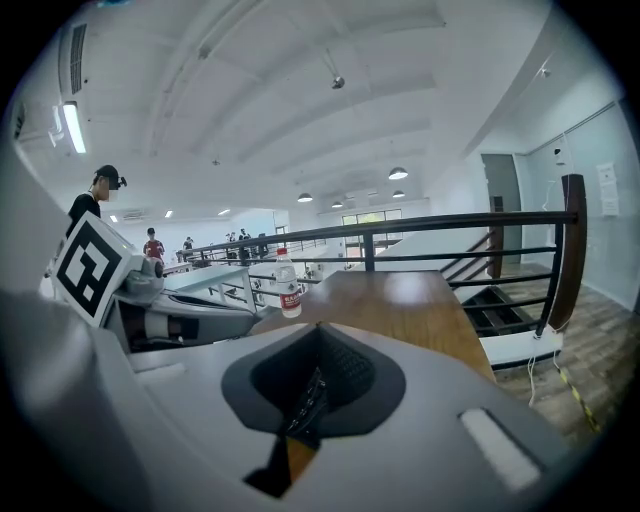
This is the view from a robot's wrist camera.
farther target (point 235,143, point 221,135): point 235,143
point 424,307 z-depth: 1.3 feet
farther-by point 419,137 vs point 417,328: 9.0 feet
nearer of point 253,131 and point 274,223: point 253,131
Euclidean point 253,131–point 274,223: 12.9 feet
